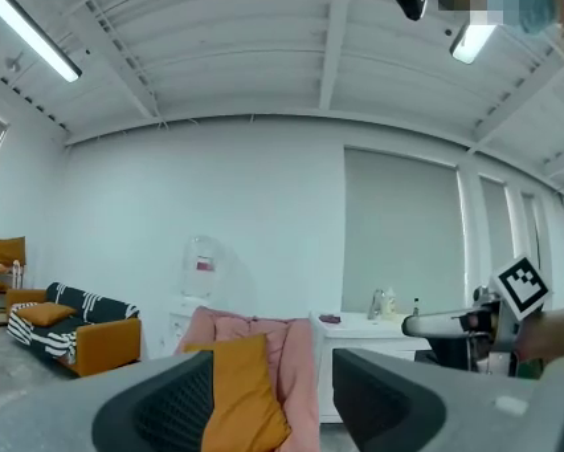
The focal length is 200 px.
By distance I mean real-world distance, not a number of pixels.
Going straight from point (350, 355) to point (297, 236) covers 1.66 m.
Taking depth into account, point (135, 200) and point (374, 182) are 2.58 m apart.
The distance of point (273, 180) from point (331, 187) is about 0.56 m.
